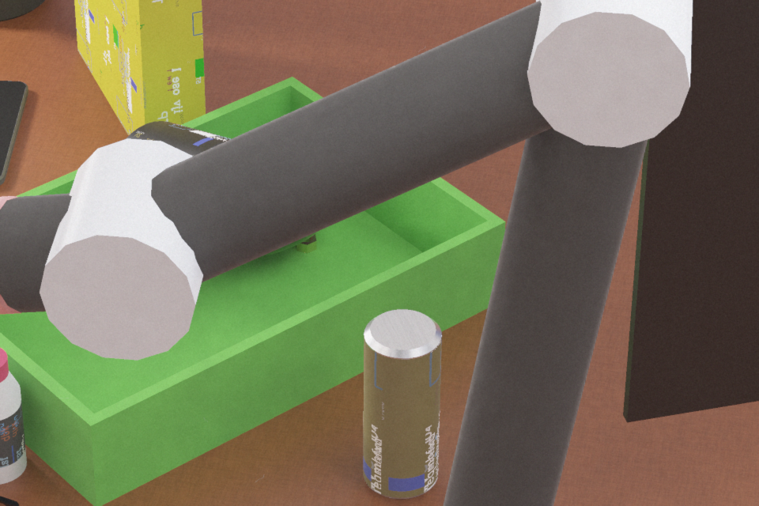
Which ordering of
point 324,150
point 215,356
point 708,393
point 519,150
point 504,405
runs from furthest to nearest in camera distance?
point 519,150 > point 215,356 > point 708,393 > point 504,405 > point 324,150

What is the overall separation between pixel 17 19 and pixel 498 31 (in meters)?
1.090

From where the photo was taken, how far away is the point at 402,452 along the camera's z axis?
6.291ft

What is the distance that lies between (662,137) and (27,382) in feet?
1.724

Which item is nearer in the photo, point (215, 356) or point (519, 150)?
point (215, 356)

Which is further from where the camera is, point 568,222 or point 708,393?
point 708,393

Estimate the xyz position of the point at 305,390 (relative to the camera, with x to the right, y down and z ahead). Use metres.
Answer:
(-0.054, 0.101, 2.029)

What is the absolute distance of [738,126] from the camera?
66.38 inches

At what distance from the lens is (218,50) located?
2.423m

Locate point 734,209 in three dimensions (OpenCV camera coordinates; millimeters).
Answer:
(221, -27, 1724)

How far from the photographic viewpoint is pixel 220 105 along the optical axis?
2352 mm

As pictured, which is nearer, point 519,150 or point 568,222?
point 568,222

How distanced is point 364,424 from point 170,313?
1.598ft

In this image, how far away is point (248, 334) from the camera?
2.093 m

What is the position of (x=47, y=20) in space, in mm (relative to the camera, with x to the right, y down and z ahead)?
(-295, -207, 2461)

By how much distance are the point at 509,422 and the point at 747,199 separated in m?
0.247

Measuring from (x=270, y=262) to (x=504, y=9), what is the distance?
43.5 centimetres

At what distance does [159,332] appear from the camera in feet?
4.825

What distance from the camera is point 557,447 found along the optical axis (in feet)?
5.251

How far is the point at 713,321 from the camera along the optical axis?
177.4 centimetres

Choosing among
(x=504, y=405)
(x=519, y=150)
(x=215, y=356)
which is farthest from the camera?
(x=519, y=150)

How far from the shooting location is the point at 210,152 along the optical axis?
147.5 cm

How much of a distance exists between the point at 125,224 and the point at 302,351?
1.879ft
